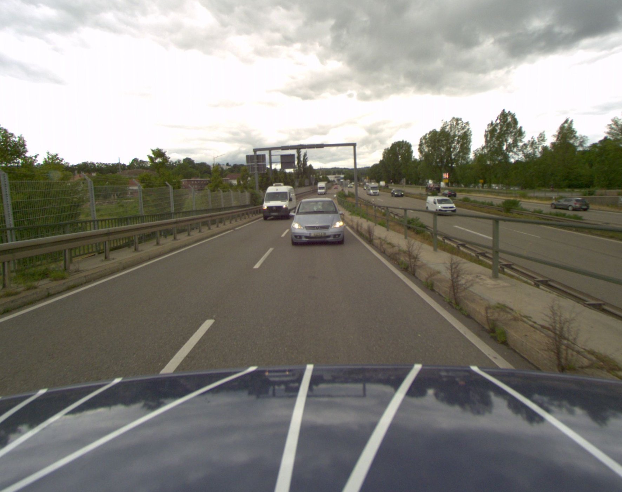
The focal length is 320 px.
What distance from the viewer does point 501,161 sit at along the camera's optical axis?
252 ft

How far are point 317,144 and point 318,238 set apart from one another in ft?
86.5

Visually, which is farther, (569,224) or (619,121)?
(619,121)

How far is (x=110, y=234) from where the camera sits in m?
9.50

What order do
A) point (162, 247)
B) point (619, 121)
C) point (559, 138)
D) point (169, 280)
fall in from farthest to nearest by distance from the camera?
1. point (559, 138)
2. point (619, 121)
3. point (162, 247)
4. point (169, 280)

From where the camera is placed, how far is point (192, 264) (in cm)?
877

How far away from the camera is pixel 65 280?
669 centimetres

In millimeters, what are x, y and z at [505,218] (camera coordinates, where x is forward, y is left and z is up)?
(31032, -18955, 2743)

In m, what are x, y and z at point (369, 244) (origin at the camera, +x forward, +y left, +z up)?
(11.01, -1.99, 0.07)

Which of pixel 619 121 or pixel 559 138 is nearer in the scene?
pixel 619 121

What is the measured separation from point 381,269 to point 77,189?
894cm

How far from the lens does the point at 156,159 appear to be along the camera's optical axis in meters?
15.9

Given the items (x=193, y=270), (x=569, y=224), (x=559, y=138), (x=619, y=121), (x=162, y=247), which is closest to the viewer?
(x=193, y=270)

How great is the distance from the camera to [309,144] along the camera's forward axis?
3438 cm

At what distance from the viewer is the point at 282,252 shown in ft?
33.4

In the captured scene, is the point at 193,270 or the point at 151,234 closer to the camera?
the point at 193,270

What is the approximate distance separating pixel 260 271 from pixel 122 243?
17.5 feet

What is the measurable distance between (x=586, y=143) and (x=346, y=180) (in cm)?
4544

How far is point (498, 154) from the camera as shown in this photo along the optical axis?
248 ft

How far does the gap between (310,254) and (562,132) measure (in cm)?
7112

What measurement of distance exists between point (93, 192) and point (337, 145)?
2852 cm

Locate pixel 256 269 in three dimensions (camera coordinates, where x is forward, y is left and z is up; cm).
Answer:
(792, 133, -54)

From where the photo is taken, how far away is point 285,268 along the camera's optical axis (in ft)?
26.0
